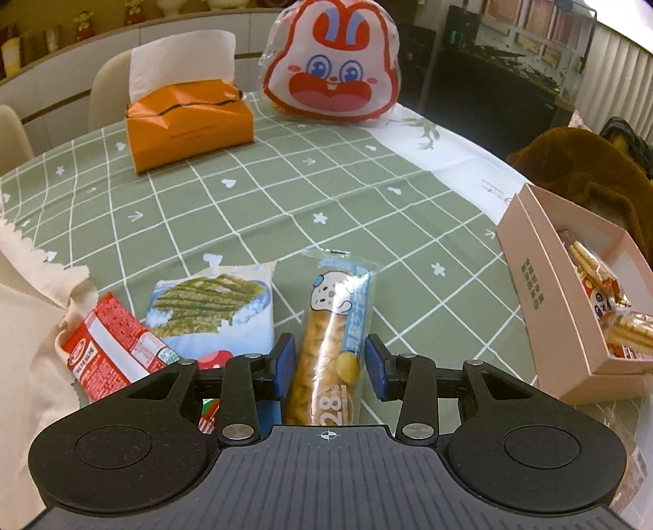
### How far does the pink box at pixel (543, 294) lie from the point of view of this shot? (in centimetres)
20 cm.

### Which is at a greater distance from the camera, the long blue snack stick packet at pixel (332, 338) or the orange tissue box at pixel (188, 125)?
Farther: the orange tissue box

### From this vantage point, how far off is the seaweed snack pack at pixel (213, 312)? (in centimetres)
Roughly 16 cm.

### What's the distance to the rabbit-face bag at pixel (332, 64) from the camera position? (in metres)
That's 0.37 m.

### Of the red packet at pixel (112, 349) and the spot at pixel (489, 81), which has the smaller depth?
The red packet at pixel (112, 349) is in front.

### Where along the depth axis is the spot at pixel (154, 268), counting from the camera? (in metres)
0.21 m or so.

